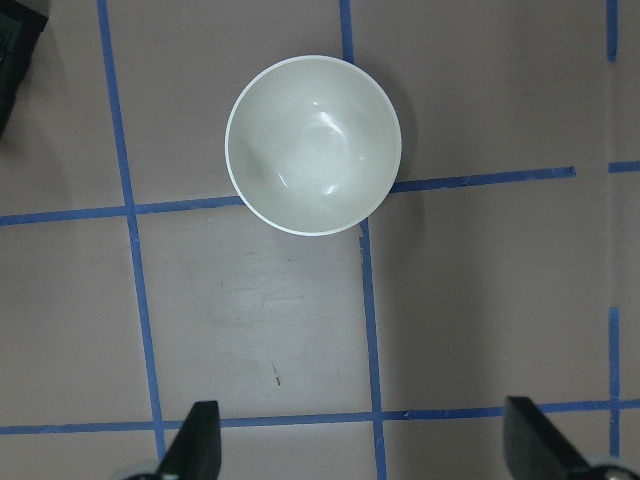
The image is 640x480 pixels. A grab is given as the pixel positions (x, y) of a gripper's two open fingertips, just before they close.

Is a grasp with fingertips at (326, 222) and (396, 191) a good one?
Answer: No

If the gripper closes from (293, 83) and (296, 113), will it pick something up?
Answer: No

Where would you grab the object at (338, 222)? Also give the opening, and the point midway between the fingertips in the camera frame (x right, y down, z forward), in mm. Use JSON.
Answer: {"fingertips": [[315, 150], [371, 71]], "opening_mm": 85, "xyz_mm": [18, -118, 419]}

